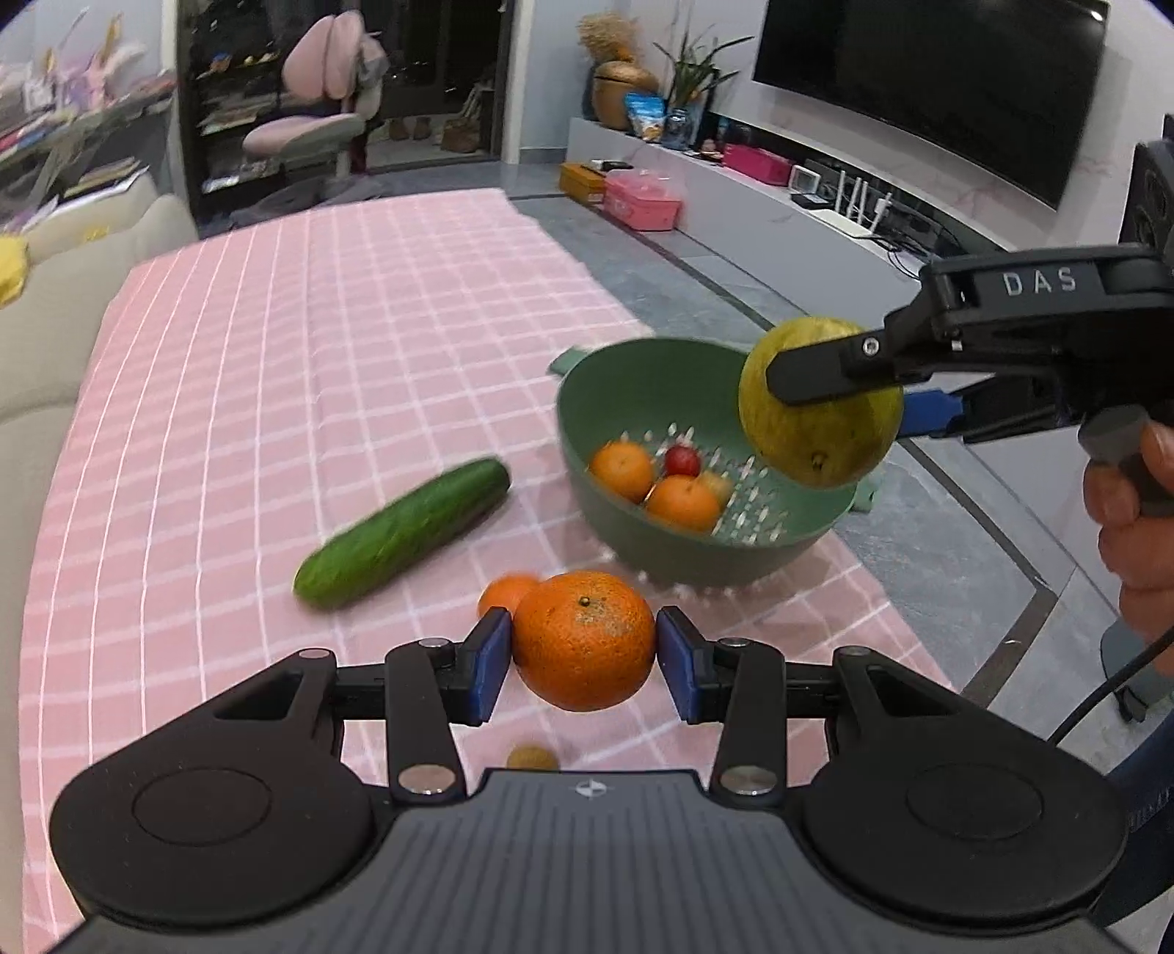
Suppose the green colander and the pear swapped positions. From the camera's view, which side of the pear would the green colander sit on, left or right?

Right.

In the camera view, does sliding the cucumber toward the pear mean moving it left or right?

Right.

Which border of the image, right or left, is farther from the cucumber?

Right.

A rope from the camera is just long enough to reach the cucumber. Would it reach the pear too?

Yes.

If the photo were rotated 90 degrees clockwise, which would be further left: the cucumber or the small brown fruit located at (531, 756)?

The small brown fruit.

